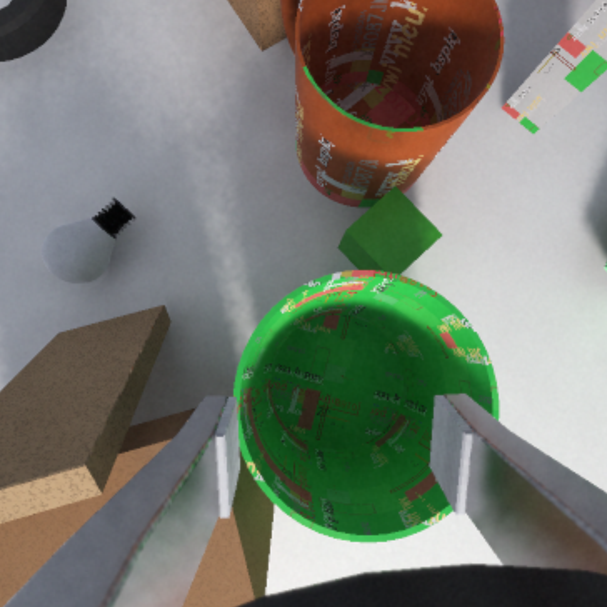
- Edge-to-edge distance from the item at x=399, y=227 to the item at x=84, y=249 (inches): 4.7
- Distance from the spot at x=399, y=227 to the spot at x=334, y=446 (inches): 5.1
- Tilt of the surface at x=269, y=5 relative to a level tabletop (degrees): 90
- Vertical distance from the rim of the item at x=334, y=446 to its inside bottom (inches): 3.5
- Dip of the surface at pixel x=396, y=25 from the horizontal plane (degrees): 89
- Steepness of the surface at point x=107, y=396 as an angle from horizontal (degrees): 62
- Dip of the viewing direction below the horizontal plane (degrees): 83
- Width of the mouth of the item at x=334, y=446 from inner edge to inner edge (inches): 3.6
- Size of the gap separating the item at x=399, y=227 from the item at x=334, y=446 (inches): 0.6
